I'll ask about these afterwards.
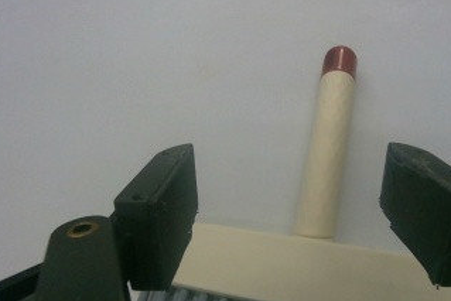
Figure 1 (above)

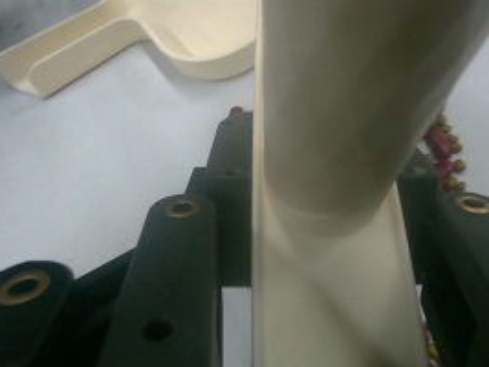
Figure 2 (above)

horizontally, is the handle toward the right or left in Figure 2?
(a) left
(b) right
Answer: (a)
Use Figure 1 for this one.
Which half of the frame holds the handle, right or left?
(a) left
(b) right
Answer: (b)
